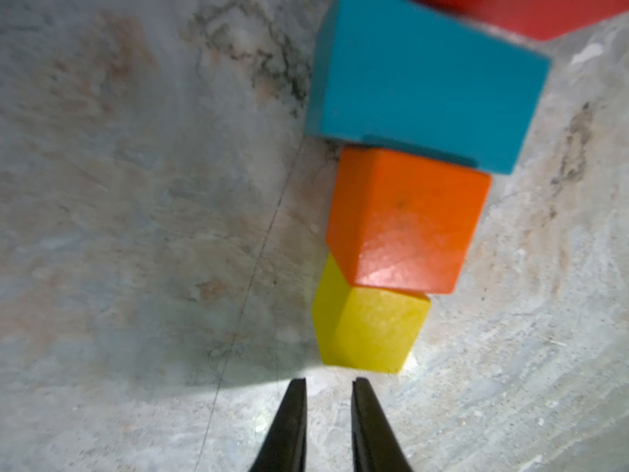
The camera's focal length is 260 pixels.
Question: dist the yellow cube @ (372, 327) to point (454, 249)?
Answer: It comes to 2.8 cm.

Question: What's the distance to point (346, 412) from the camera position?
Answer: Roughly 11.4 cm from the viewpoint.

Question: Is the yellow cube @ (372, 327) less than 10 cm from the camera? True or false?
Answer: True

